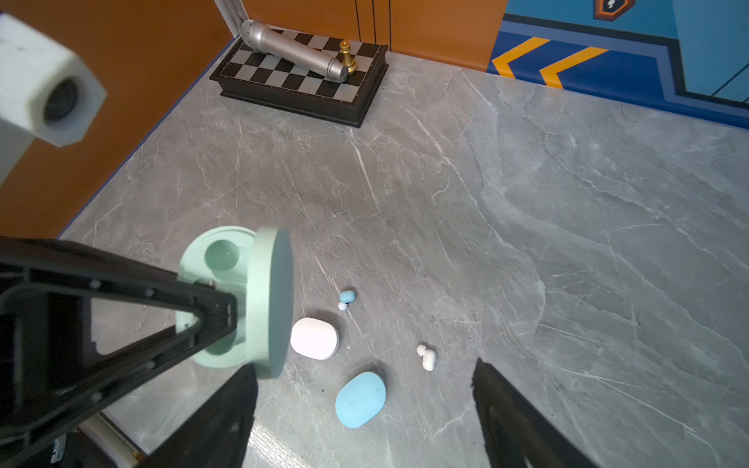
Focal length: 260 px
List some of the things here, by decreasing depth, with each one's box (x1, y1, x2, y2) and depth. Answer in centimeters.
1. chessboard box: [210, 28, 388, 128]; 50.4 cm
2. silver metal cylinder: [240, 20, 348, 82]; 48.3 cm
3. gold chess piece: [339, 40, 357, 74]; 45.2 cm
4. white oval object: [290, 317, 339, 360]; 31.6 cm
5. white oval object: [422, 349, 436, 371]; 30.4 cm
6. blue oval object: [335, 372, 386, 428]; 28.6 cm

